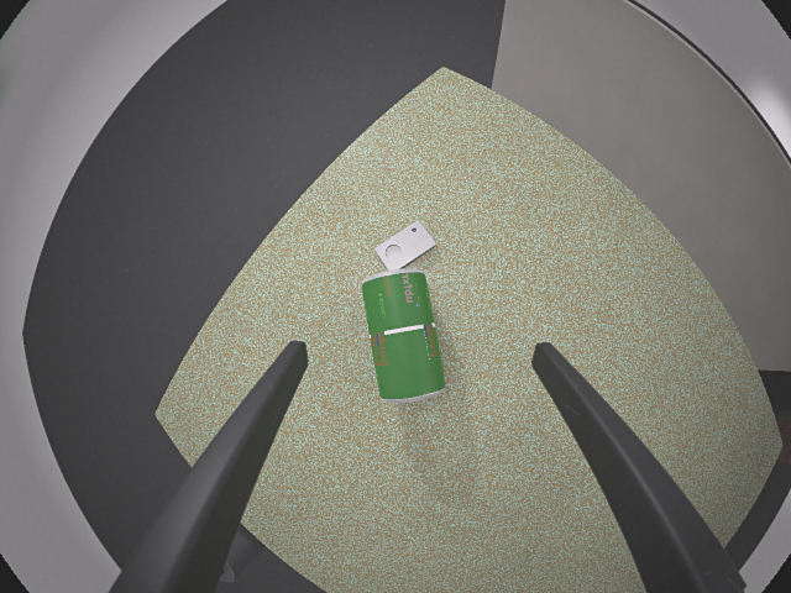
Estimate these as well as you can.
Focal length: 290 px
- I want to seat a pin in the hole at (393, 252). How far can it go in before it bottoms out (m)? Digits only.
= 0.004
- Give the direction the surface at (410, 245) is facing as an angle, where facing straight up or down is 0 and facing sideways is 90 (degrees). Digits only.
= 0
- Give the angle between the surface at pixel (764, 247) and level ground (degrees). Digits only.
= 90
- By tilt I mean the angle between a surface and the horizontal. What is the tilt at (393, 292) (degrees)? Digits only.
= 3
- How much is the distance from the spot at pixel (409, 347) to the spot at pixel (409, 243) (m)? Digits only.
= 0.127
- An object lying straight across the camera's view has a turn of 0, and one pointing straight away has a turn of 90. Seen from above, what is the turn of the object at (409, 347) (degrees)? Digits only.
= 80
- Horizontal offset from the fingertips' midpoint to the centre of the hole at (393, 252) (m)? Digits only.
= 0.109
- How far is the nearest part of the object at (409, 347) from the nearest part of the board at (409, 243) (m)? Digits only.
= 0.009
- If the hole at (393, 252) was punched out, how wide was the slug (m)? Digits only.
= 0.018
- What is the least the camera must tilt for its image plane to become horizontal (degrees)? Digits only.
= 11
